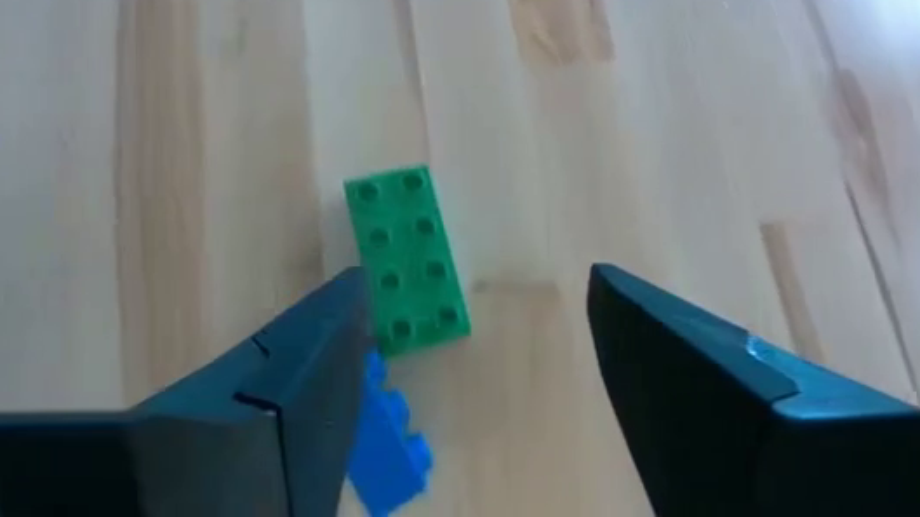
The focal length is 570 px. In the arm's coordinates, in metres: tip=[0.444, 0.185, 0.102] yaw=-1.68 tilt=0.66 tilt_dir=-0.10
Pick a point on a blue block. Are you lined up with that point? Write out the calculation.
Blue block: at (392, 456)
Spot straight below the gripper: (472, 327)
Error right in the picture ≈ -0.025 m
Error up in the picture ≈ -0.038 m
Picture right, in the arm's axes = (cos(yaw), sin(yaw)) = (cos(-1.68), sin(-1.68)) = (-0.109, -0.994)
Picture up, in the arm's axes = (-sin(yaw), cos(yaw)) = (0.994, -0.109)
Move = error right · picture right + error up · picture up = -0.025 · (-0.109, -0.994) + (-0.038) · (0.994, -0.109) = (-0.035, 0.029) m
Goal = tip + move = (0.444, 0.185) + (-0.035, 0.029) = (0.409, 0.214) m
Length of the move = √((-0.035)² + 0.029²) = 0.045 m
Lined up (within 0.02 m)? 0.045 ≥ 0.02, so no
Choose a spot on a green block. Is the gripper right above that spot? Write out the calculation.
Green block: at (421, 319)
Spot straight below the gripper: (472, 327)
Error right in the picture ≈ -0.017 m
Error up in the picture ≈ 0.002 m
Picture right, in the arm's axes = (cos(yaw), sin(yaw)) = (cos(-1.68), sin(-1.68)) = (-0.109, -0.994)
Picture up, in the arm's axes = (-sin(yaw), cos(yaw)) = (0.994, -0.109)
Move = error right · picture right + error up · picture up = -0.017 · (-0.109, -0.994) + 0.002 · (0.994, -0.109) = (0.004, 0.017) m
Goal = tip + move = (0.444, 0.185) + (0.004, 0.017) = (0.448, 0.202) m
Length of the move = √(0.004² + 0.017²) = 0.017 m
Lined up (within 0.02 m)? 0.017 < 0.02, so yes
